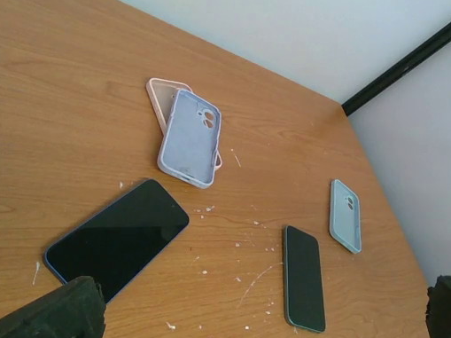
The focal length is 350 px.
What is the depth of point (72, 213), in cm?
33.0
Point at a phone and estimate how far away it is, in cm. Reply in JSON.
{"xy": [112, 247], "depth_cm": 33.2}
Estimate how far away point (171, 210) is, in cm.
39.9
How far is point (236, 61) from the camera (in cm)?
70.8
